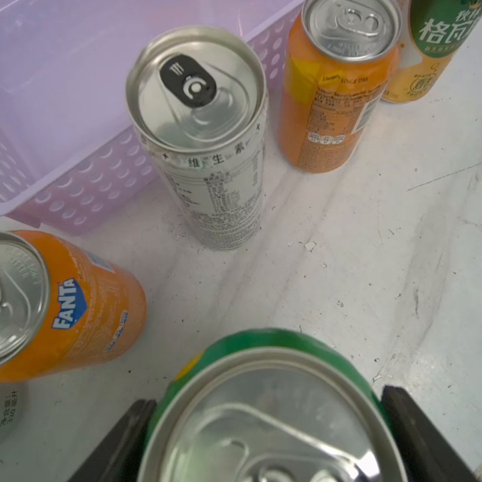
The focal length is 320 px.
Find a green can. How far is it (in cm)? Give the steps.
Location: (272, 441)
Edges: (151, 420), (384, 420)
Size in the image = 384 - 151 = 233 px
True size ~ 5.3 cm
Depth = focal length * true size / size in the image = 320 * 5.3 / 233 = 7.3 cm
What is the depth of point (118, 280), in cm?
18.7
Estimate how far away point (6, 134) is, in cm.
26.0
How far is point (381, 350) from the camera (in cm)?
23.1
